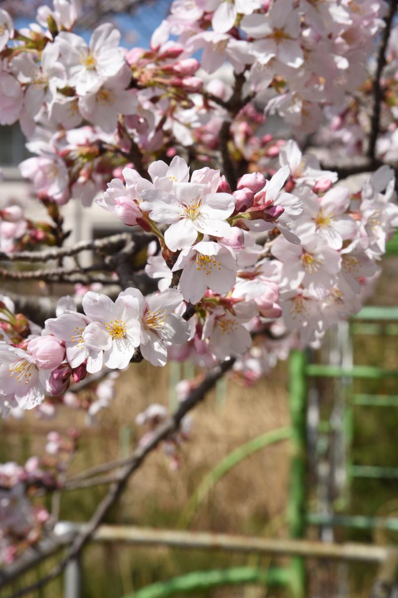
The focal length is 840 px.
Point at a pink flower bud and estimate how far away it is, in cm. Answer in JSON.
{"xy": [47, 352], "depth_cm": 33.2}
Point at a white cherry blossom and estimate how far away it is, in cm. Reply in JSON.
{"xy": [188, 212], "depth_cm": 31.2}
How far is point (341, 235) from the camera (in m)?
0.394
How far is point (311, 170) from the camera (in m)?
0.418
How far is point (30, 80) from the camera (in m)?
0.439
